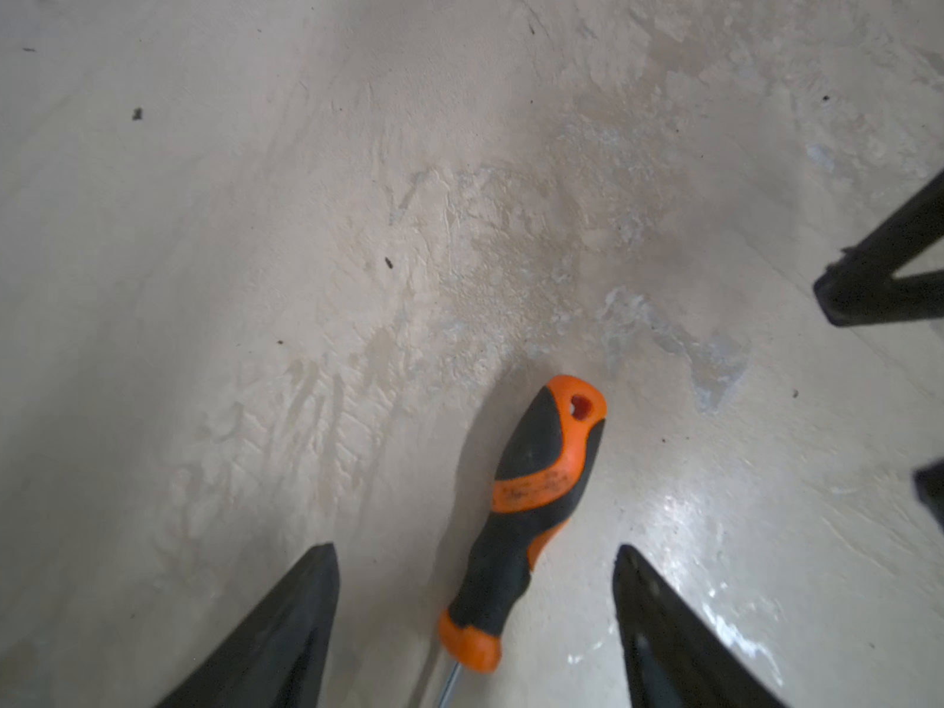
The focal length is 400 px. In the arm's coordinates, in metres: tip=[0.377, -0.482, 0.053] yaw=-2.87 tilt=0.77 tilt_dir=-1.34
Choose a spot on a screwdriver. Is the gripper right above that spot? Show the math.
Screwdriver: pixel (554, 441)
Where the gripper would land: (464, 554)
Offset right in the image ≈ 0.025 m
Offset up in the image ≈ 0.028 m
Image right, in the arm's axes = (cos(yaw), sin(yaw)) = (cos(-2.87), sin(-2.87)) = (-0.963, -0.268)
Image up, in the arm's axes = (-sin(yaw), cos(yaw)) = (0.268, -0.963)
Move = offset right * image right + offset up * image up = 0.025 * (-0.963, -0.268) + 0.028 * (0.268, -0.963) = (-0.017, -0.034) m
Goal = tip + move = (0.377, -0.482) + (-0.017, -0.034) = (0.360, -0.516) m
Length of the move = sqrt((-0.017)^2 + (-0.034)^2) = 0.038 m
Lined up (within 0.02 m)? 0.038 >= 0.02, so no
